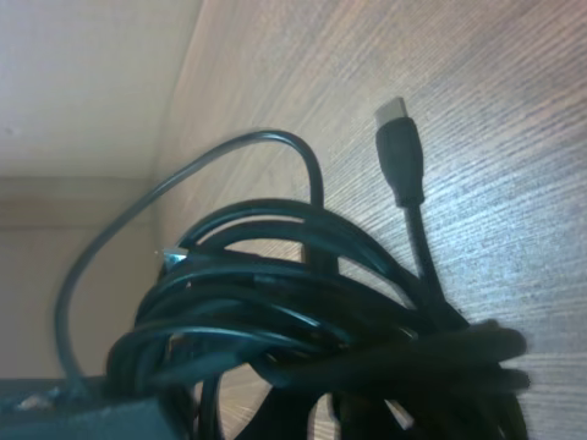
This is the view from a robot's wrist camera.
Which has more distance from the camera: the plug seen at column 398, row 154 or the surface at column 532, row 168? the plug seen at column 398, row 154
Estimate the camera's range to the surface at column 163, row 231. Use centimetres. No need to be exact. approx. 84 cm
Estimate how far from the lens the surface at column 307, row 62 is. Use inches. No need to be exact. approx. 12 in
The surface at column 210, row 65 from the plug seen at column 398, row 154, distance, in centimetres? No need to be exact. approx. 37 cm
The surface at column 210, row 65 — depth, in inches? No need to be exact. approx. 20 in
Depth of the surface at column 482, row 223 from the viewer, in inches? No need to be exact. approx. 7 in
